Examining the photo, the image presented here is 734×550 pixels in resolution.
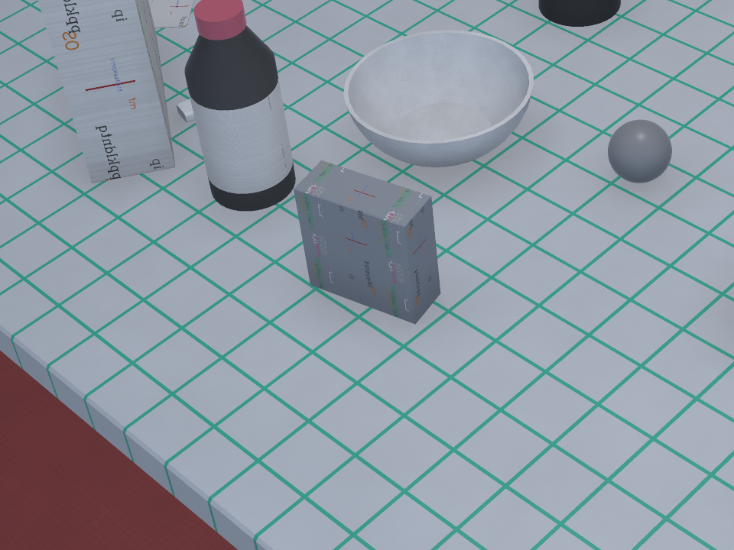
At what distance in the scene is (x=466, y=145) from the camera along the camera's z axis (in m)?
0.94

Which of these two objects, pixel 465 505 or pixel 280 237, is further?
pixel 280 237

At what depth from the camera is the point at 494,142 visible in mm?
955

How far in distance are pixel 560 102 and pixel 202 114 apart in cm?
25.2

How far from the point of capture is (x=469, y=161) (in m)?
0.97

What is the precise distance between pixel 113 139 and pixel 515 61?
0.27 m

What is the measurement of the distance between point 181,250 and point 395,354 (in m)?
0.17

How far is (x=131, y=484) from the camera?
1.65 metres

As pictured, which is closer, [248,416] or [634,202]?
[248,416]

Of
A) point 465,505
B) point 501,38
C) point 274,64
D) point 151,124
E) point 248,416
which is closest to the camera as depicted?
point 465,505

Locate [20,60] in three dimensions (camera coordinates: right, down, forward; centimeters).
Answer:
(-26.0, -16.1, 113.3)

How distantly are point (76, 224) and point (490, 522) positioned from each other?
0.36 m

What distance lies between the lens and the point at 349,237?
867 millimetres

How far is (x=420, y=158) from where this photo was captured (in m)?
0.95

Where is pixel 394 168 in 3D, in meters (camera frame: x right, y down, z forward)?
(0.018, -0.070, 0.994)

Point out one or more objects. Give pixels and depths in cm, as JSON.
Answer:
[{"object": "box", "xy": [368, 241], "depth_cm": 85.9}, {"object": "ball", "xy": [639, 151], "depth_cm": 93.1}]

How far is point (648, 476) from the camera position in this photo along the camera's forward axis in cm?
78.8

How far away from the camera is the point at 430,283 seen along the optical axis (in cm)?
88.5
